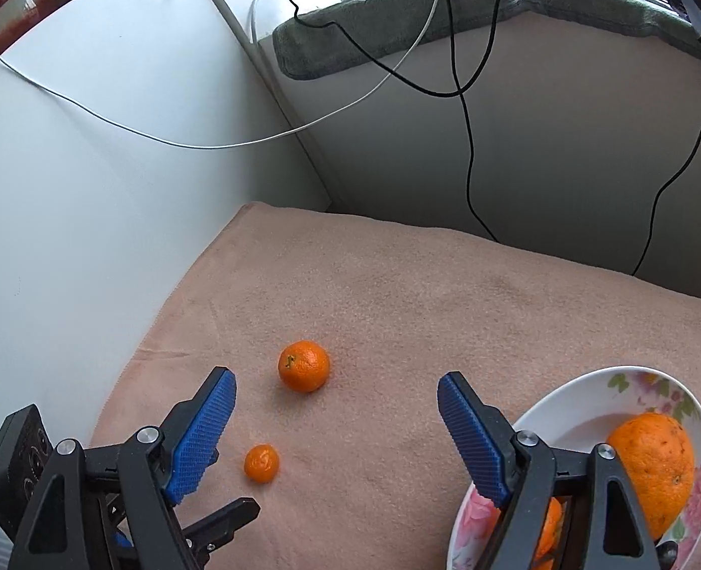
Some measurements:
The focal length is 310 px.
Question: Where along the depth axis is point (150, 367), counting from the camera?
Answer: 29.2 centimeters

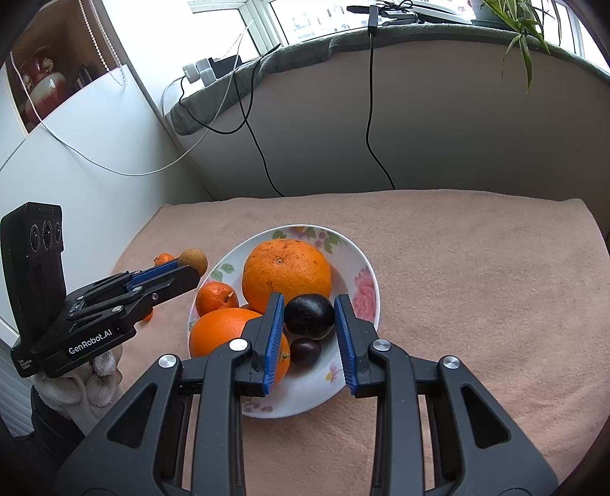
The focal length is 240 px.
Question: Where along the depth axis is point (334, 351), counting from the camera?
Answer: 15.8 centimeters

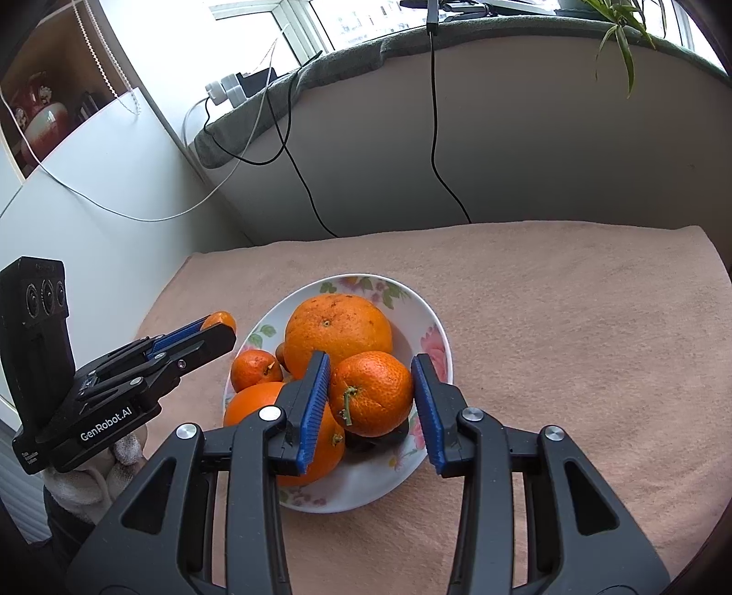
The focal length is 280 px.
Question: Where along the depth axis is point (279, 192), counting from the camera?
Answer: 47.6 centimeters

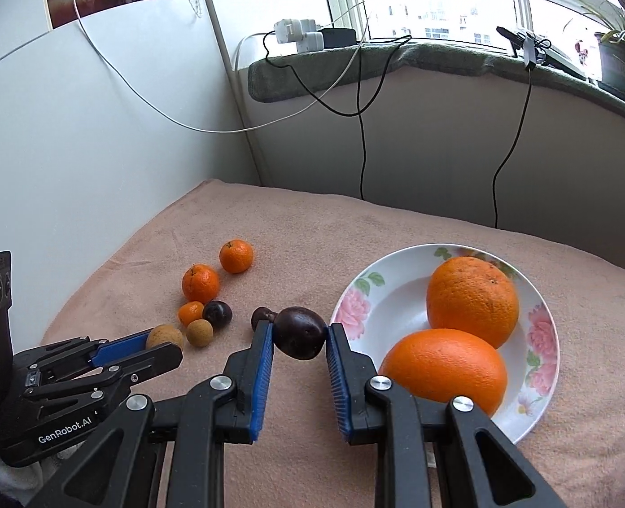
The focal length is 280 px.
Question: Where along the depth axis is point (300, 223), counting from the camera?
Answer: 33.4 centimeters

